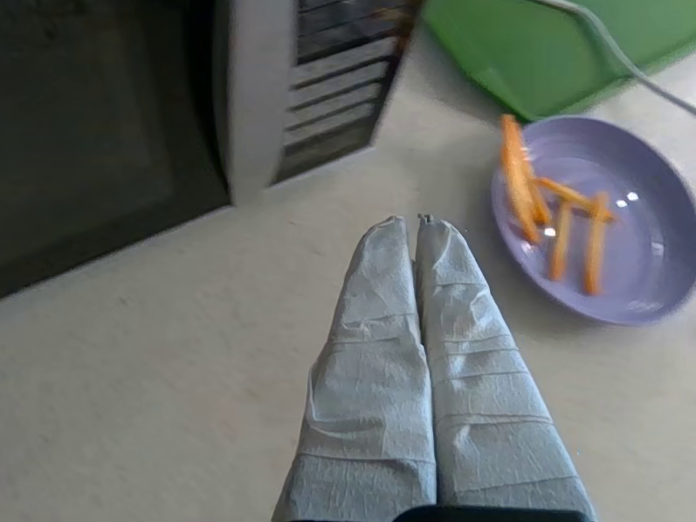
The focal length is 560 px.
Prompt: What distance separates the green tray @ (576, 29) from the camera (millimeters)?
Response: roughly 558 millimeters

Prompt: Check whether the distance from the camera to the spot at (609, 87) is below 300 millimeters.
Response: no

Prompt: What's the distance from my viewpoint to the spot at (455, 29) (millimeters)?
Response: roughly 521 millimeters

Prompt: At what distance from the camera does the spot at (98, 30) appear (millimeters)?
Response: roughly 213 millimeters

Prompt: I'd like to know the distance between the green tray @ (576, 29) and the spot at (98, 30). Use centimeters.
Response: roughly 49.4 centimeters

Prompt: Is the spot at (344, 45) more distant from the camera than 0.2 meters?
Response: yes

